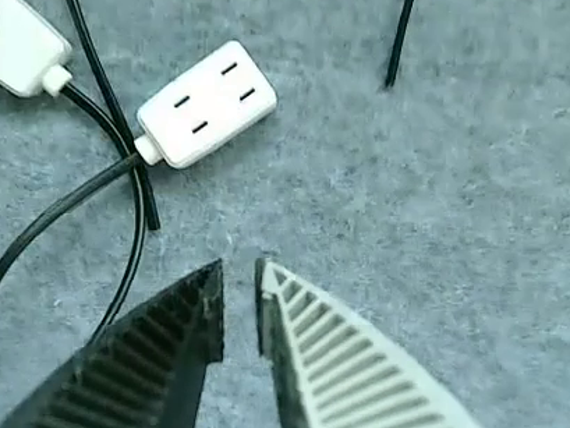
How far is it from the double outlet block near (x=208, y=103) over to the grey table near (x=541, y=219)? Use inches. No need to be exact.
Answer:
~6 inches
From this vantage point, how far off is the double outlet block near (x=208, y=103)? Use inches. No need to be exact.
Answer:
~9 inches
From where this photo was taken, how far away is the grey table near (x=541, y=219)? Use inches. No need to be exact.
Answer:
~10 inches
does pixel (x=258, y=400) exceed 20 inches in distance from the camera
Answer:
no
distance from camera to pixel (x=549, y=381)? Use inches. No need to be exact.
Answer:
~10 inches
